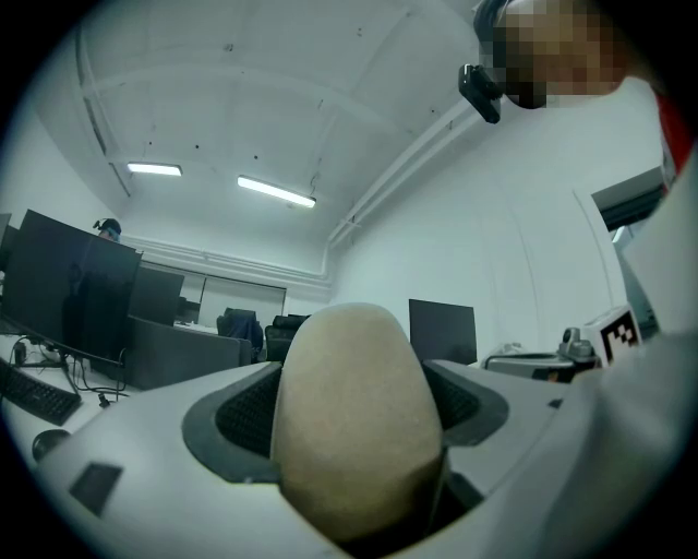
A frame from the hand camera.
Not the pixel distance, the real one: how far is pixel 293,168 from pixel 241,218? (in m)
Roughly 1.672 metres in a straight line.

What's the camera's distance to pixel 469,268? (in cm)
Around 123.0 centimetres.

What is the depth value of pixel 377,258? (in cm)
The depth is 239.9 centimetres.

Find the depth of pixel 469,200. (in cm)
I'd estimate 127.6 centimetres.

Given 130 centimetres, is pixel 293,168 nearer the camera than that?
No.

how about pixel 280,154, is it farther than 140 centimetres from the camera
Yes.

